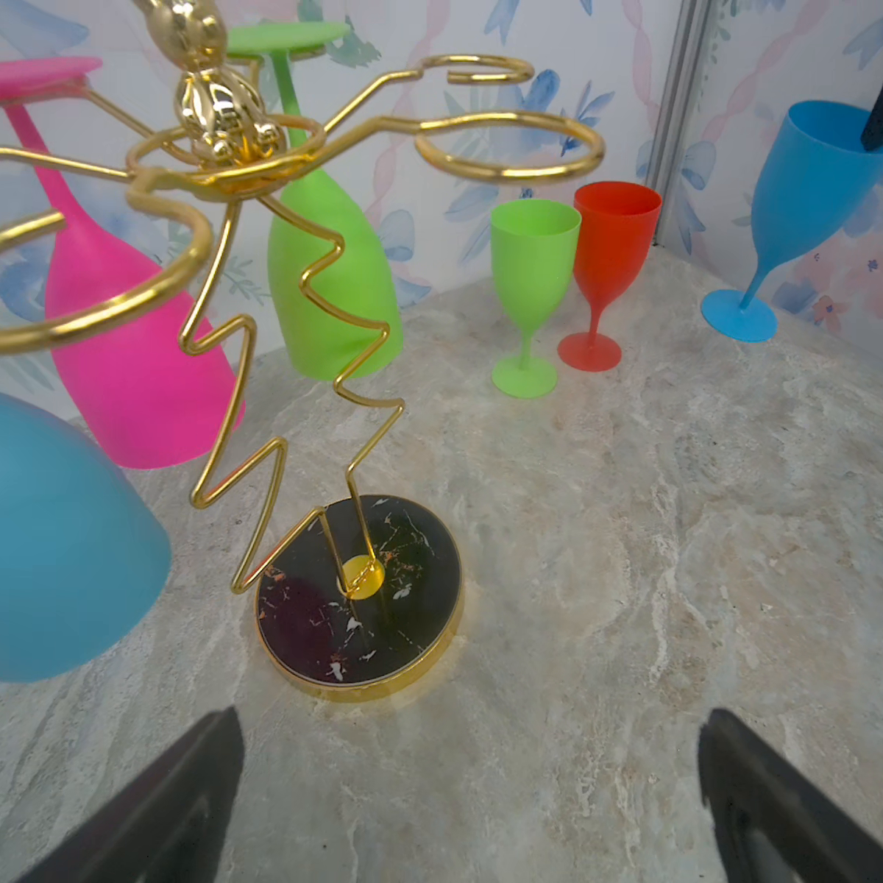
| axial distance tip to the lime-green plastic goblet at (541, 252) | 40 centimetres |
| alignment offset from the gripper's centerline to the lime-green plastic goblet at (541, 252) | 7 centimetres right and 4 centimetres up |
